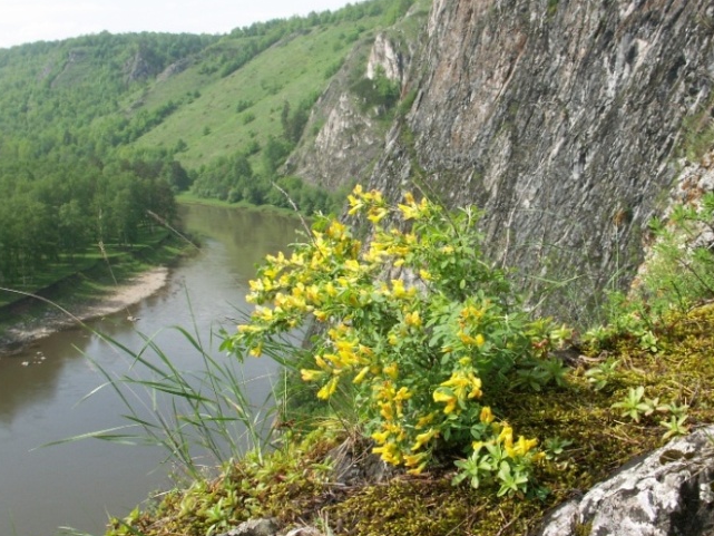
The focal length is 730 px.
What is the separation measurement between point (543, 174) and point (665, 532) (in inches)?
1200

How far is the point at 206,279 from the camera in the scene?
2462 inches

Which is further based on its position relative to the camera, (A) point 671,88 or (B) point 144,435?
(A) point 671,88

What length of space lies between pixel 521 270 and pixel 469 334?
1641 mm

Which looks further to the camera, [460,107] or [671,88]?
[460,107]

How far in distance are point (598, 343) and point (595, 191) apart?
24.2 m

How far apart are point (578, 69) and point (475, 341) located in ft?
106

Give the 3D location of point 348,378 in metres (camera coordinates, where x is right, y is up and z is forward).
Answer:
(-0.04, -0.47, 3.10)

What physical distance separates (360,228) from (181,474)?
5.15ft

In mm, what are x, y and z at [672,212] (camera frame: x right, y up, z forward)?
(1827, 322, 4181)

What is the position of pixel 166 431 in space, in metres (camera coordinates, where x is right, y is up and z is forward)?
(-0.79, -0.68, 3.08)

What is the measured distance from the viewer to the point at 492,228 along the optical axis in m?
29.2

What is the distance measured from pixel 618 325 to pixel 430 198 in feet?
3.39

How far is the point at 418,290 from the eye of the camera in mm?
2873

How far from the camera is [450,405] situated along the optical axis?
93.4 inches

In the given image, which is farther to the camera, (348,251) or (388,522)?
(348,251)

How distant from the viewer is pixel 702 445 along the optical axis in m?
2.18

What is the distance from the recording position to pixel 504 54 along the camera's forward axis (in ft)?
130

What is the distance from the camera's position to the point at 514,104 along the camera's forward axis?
123 feet

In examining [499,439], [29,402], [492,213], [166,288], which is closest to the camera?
[499,439]

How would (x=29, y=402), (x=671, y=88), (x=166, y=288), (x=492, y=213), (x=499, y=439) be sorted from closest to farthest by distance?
(x=499, y=439)
(x=671, y=88)
(x=492, y=213)
(x=29, y=402)
(x=166, y=288)

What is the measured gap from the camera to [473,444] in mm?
2395

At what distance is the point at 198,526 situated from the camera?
8.60ft
